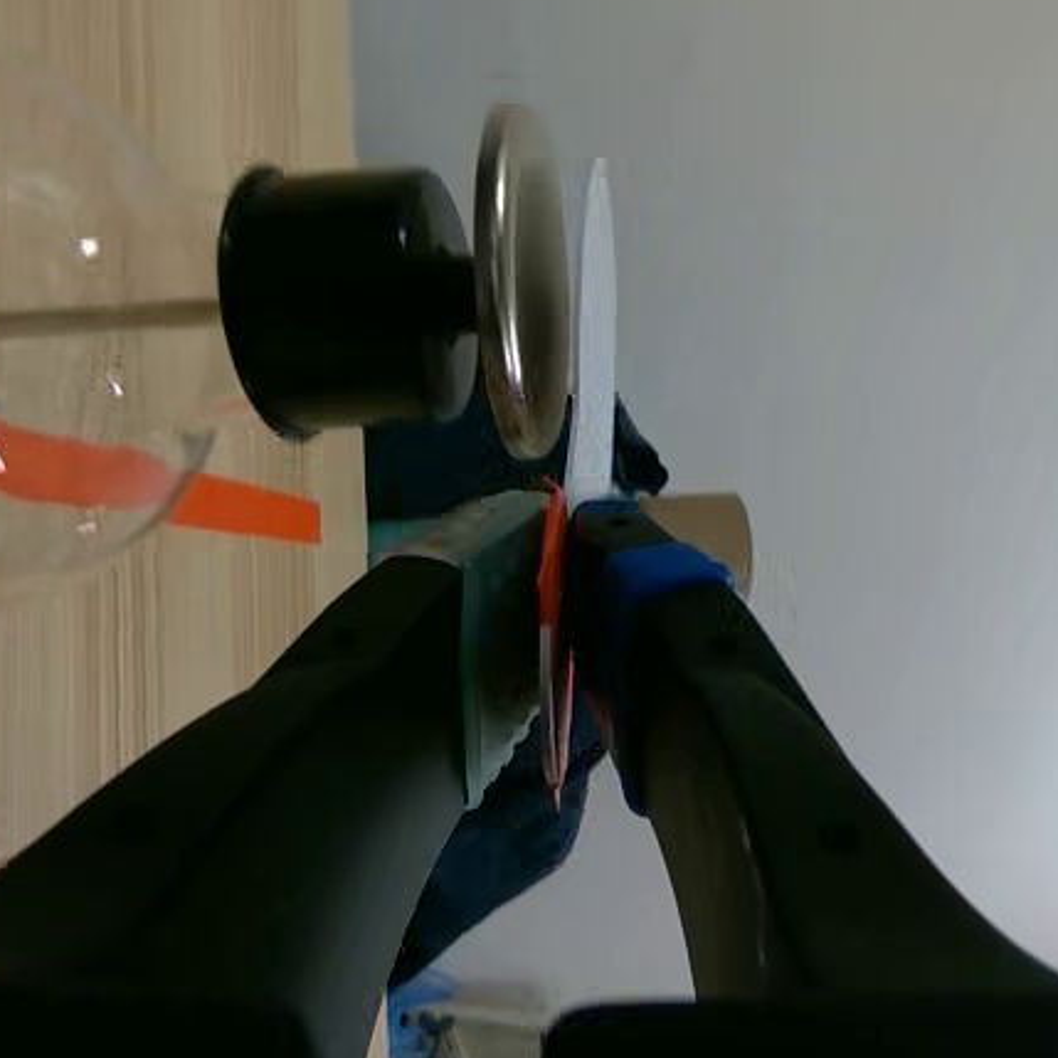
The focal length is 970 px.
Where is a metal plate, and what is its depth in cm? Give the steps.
Position in the image: (521, 242)
Opposite edges: (513, 104), (531, 456)
Apparent size = √((531 − 513)² + (456 − 104)²) = 352 px
Actual size ≈ 4.7 cm
Distance = focal length × actual size ÷ apparent size = 970 × 4.7 ÷ 352 = 13.0 cm
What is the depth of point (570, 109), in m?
0.927
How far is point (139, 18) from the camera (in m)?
0.319
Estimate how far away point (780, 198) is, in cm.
97.8
